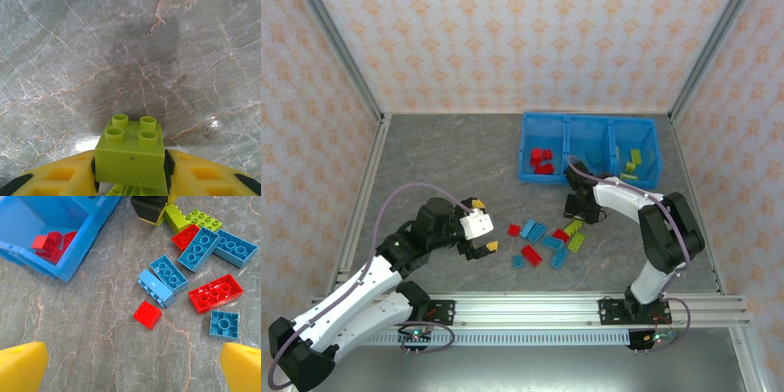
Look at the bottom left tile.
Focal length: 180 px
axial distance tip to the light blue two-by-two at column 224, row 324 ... 4.6 in.
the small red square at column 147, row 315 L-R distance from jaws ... 0.8 in to the right.
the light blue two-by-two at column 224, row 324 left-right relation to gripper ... Right.
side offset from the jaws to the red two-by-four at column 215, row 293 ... 4.6 in to the right.
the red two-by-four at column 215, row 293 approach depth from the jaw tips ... 5.9 in.
